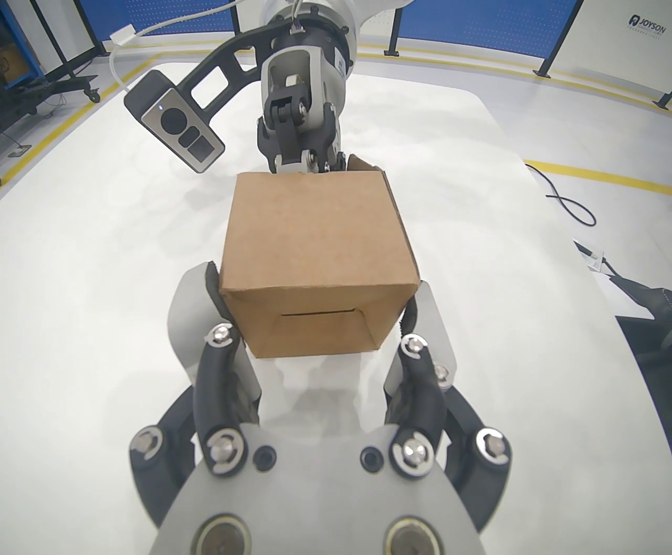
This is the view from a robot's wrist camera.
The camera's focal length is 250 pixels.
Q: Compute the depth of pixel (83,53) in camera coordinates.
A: Pixel (83,53) sits about 215.9 centimetres away.
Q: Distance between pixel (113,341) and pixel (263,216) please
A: About 14.0 centimetres.
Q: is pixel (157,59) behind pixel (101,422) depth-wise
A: yes
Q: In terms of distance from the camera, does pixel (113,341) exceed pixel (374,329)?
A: yes
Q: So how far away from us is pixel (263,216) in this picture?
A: 12.1 centimetres, roughly.
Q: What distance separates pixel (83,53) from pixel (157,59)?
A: I get 81.0 centimetres.
